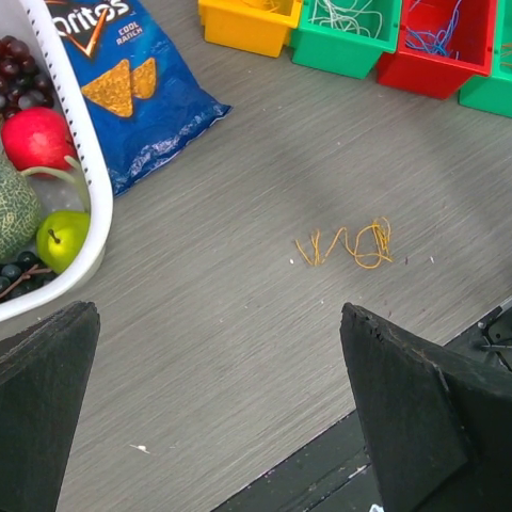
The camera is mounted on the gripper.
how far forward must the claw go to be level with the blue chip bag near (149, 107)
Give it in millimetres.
Around 383 mm
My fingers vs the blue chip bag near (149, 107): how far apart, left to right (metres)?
Left by 0.088 m
